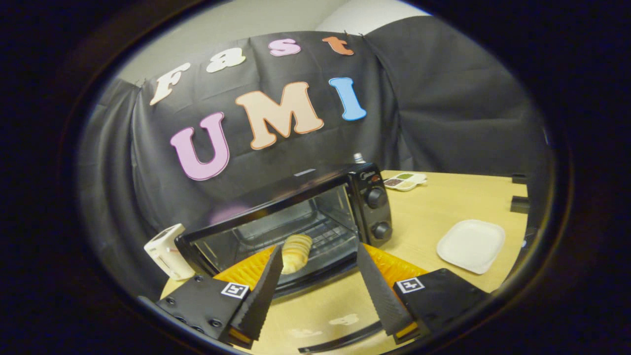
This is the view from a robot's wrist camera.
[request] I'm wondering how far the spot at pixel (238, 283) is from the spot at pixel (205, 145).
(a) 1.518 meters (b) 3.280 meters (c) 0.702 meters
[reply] c
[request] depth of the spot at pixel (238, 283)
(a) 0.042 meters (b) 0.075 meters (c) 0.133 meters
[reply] b
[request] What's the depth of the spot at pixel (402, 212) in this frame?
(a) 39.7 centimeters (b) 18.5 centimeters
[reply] a
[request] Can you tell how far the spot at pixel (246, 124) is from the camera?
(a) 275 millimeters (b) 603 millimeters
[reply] b
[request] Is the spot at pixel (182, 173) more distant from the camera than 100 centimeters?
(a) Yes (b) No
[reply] b
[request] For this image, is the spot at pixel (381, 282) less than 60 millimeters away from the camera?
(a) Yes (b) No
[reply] b
